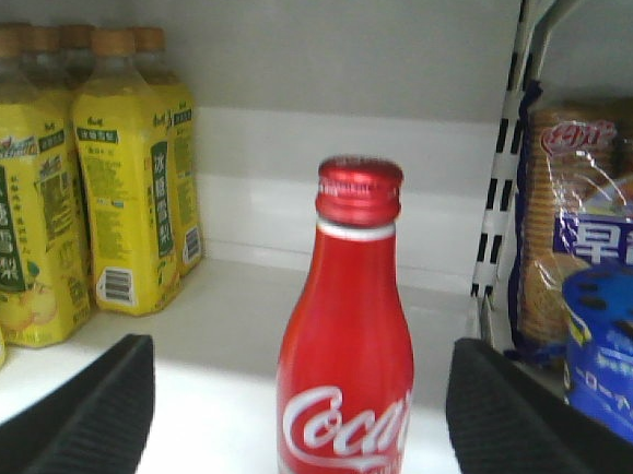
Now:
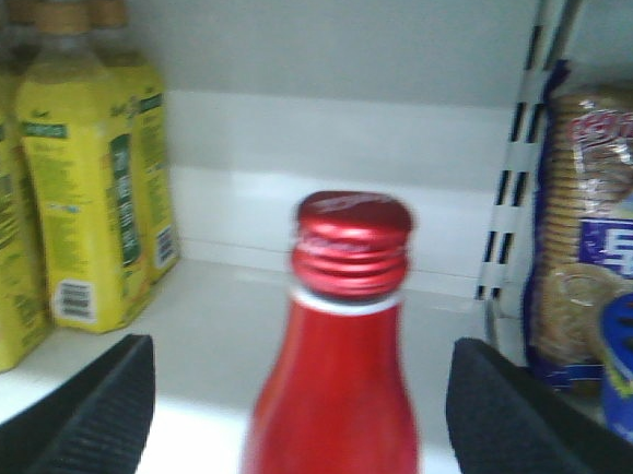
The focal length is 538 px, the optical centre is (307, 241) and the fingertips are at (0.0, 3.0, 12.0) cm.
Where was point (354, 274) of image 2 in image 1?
[363, 208]
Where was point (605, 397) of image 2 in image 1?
[569, 351]
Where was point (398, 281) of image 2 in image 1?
[394, 218]
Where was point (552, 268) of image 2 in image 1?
[532, 259]
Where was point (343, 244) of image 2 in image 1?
[355, 186]
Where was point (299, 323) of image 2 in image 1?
[322, 248]
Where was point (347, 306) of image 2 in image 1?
[358, 233]
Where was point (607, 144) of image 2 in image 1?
[574, 151]
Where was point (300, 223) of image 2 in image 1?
[323, 176]
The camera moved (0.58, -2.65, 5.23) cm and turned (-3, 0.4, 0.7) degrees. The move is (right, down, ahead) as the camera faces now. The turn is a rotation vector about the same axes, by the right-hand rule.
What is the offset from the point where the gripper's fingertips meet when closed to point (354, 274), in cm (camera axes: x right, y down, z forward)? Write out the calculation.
Match in image 1: (363, 208)
Lens distortion: small
With the camera's turn undone = (363, 208) rotated by (3, -0.4, -0.7) degrees = (359, 179)
Shift in y = 179 - 274 = -95 px
Pixels from centre = 179 - 241 = -62 px
Depth = (focal length * move down - pixels from centre * move ahead) / shift = (538 * (-2.65) - (-62) * 5.23) / (-95) = (-1425.7 - (-324.26)) / (-95) = -1101.44 / (-95) = 11.6 cm
Right of the camera = (x - centre x) * depth / focal length = (354 - 307) * 11.6 / 538 = 1.0 cm
Down from the camera = (y - centre y) * depth / focal length = (274 - 241) * 11.6 / 538 = 0.7 cm
Offset = (right, down, depth) - fingertips = (1.0, 0.7, 11.6) - (0.0, 3.0, 12.0) = (1.0, -2.3, -0.4) cm
Between the fingers? no
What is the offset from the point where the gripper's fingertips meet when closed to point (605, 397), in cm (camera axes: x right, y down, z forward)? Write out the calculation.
Match in image 1: (569, 351)
Lens distortion: small
With the camera's turn undone = (569, 351) rotated by (3, -0.4, -0.7) degrees = (563, 318)
Shift in y = 318 - 397 = -79 px
Pixels from centre = 318 - 241 = 77 px
Depth = (focal length * move down - pixels from centre * move ahead) / shift = (538 * (-2.65) - 77 * 5.23) / (-79) = (-1425.7 - 402.71) / (-79) = -1828.41 / (-79) = 23.1 cm
Right of the camera ~ 12.6 cm
Down from the camera ~ 6.6 cm
Offset = (right, down, depth) - fingertips = (12.6, 6.6, 23.1) - (0.0, 3.0, 12.0) = (12.6, 3.6, 11.1) cm
Between the fingers? no
